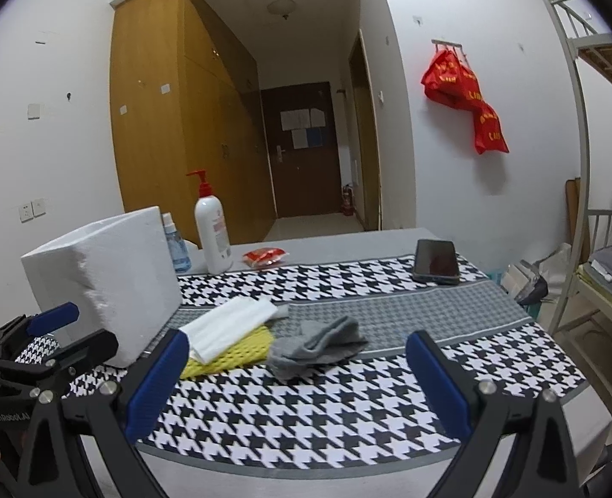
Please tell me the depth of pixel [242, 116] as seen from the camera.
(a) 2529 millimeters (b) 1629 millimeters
a

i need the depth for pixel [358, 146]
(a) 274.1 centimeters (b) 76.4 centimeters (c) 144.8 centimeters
a

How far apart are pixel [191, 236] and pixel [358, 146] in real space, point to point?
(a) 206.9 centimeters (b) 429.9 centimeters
a

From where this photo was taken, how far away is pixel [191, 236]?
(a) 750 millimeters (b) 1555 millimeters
b

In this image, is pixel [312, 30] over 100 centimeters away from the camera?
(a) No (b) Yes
b

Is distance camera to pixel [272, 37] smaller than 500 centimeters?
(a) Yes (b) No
a

